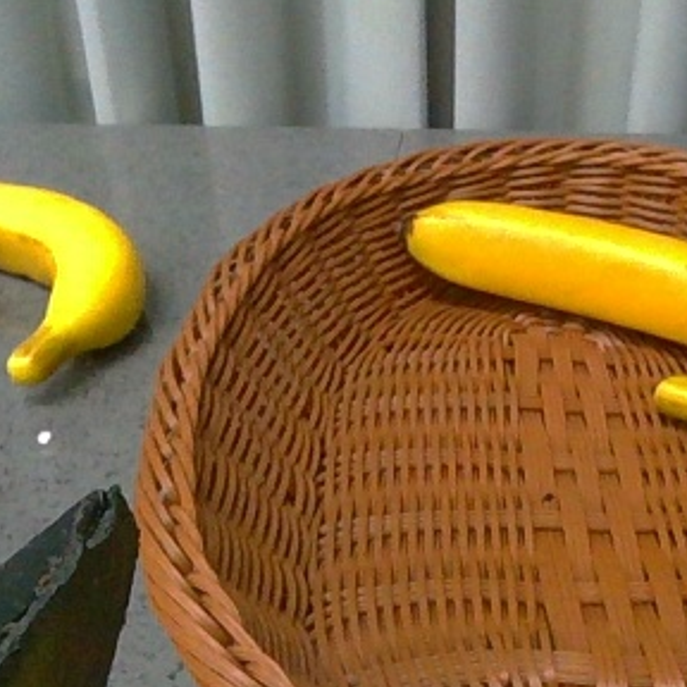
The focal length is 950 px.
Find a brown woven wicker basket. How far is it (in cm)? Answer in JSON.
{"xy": [454, 580], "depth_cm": 28.5}
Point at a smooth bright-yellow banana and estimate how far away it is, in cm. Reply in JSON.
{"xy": [683, 292], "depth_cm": 36.5}
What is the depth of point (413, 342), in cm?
39.7
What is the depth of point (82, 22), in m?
0.640
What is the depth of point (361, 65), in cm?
64.8
